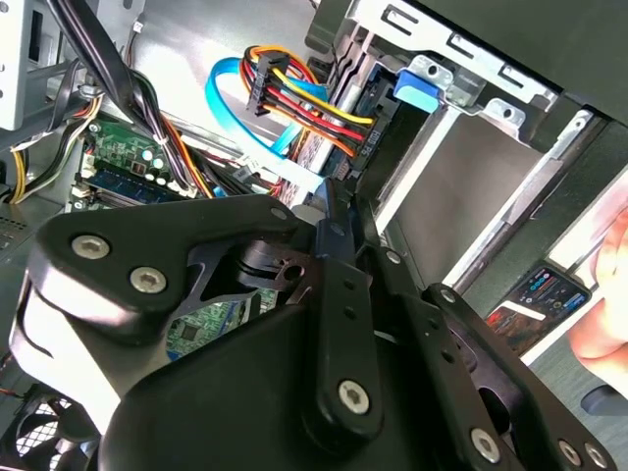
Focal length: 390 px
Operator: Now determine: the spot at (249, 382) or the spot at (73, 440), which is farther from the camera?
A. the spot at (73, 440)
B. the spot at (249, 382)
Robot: A.
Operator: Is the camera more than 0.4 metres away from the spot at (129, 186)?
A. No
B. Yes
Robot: A.
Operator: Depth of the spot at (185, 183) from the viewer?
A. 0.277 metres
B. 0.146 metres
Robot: A.
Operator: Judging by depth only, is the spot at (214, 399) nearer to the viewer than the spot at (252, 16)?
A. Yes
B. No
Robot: A.
